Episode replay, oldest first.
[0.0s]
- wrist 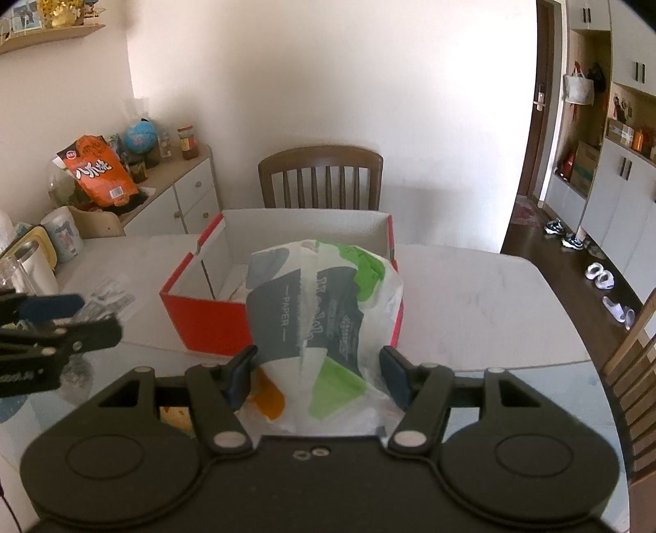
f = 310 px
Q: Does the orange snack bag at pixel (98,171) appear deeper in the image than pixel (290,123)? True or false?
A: False.
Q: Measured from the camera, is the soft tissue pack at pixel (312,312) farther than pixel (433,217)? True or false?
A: False.
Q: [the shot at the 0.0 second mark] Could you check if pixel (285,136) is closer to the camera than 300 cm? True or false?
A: True.
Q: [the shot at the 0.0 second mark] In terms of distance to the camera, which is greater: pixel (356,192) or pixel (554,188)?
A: Pixel (554,188).
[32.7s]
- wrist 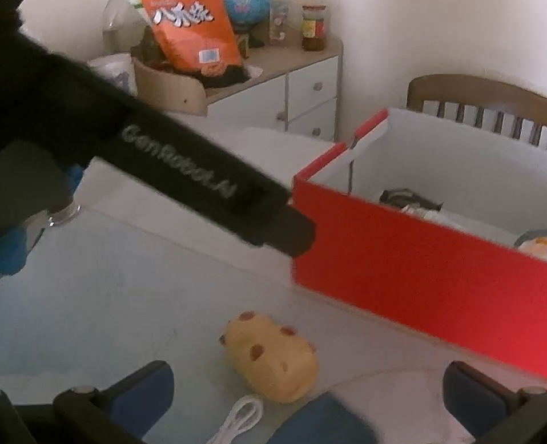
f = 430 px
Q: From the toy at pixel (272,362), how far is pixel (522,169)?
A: 33.6 cm.
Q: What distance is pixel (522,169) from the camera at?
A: 39.7 cm.
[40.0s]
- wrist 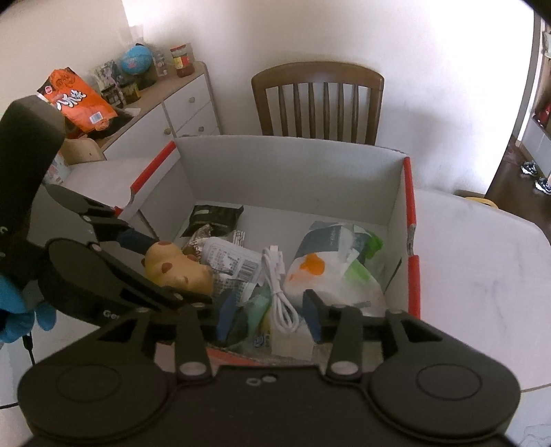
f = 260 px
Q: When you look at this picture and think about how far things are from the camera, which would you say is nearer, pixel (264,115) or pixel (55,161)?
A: Pixel (55,161).
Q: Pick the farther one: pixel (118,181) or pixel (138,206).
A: Pixel (118,181).
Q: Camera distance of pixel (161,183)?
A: 28.6 cm.
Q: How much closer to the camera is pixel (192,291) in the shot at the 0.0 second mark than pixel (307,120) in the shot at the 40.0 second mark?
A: 49.8 cm.
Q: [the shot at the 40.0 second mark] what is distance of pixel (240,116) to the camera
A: 102.8 cm.
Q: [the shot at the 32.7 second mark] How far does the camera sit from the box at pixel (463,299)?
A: 28.1 cm.
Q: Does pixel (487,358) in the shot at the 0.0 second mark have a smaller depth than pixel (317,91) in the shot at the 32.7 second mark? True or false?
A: True.
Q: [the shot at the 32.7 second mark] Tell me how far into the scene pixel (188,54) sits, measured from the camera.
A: 77.7 cm.
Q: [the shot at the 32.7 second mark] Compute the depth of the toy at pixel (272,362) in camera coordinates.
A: 25.1 cm.
